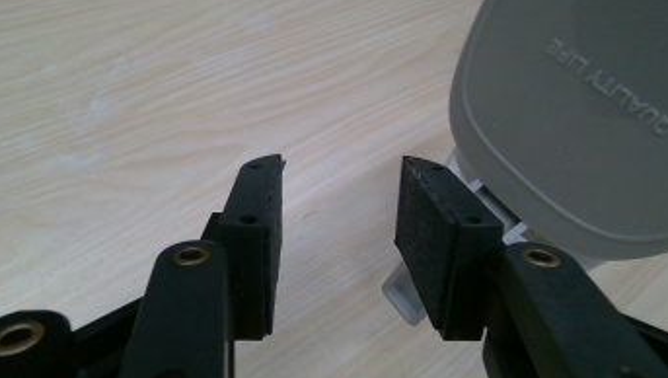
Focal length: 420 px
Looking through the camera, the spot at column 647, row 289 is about 24.6 centimeters away.
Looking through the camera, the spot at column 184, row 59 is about 28.5 centimeters away.
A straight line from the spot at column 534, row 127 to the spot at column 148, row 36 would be 27.1 centimeters long.
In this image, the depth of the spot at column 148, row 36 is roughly 29.2 centimeters.
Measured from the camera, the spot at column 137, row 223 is 21.1 centimeters away.
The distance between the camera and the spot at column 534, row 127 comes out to 11.8 centimeters.
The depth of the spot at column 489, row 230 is 8.0 centimeters.
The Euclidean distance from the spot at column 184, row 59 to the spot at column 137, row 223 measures 13.0 centimeters.
